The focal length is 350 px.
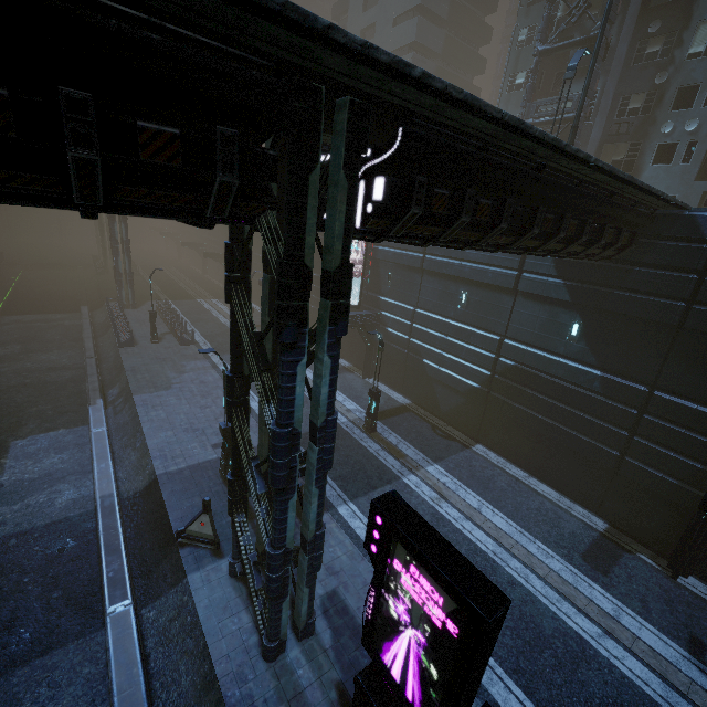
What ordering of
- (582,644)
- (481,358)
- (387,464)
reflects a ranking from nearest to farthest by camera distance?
1. (582,644)
2. (387,464)
3. (481,358)

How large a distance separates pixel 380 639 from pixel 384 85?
8.88 metres

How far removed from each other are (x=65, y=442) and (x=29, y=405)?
16.3ft

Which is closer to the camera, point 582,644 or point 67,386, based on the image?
point 582,644

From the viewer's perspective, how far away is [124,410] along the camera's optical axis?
19.5 metres

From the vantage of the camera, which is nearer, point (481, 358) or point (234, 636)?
point (234, 636)

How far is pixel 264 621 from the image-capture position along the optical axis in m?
8.93

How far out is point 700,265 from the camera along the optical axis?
1142cm

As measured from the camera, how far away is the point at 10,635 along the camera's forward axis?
9.58m

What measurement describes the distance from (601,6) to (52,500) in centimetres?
4060

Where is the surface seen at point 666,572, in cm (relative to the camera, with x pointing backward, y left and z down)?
(-1259, -1116, 781)

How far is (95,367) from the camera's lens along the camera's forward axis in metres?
23.3

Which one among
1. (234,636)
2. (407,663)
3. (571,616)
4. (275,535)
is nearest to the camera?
(407,663)

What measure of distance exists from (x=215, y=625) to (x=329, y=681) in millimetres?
3260

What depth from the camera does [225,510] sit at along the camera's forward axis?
42.6 feet

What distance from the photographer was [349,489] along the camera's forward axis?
1472 cm

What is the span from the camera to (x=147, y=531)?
1270cm

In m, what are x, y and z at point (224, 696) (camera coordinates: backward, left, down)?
(-8.04, 2.93, 7.80)

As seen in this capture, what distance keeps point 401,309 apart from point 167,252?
7238cm

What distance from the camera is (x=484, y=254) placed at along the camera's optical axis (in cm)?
1745

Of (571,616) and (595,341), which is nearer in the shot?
(571,616)

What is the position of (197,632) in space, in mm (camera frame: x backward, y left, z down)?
(-9414, 4163, 7428)

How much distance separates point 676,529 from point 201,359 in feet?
87.5
